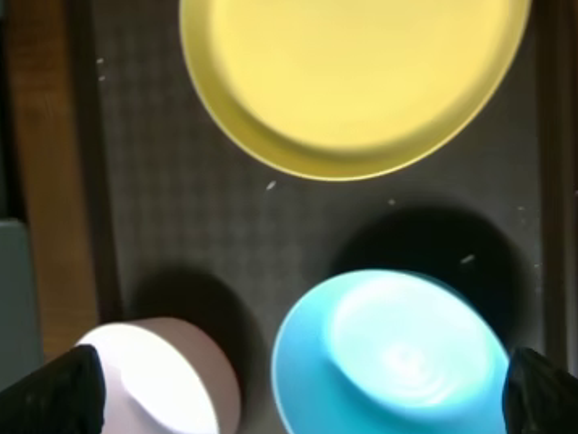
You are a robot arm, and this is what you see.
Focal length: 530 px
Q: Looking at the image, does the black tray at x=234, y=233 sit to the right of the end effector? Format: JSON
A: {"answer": false}
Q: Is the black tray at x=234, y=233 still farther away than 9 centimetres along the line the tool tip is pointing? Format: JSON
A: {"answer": true}
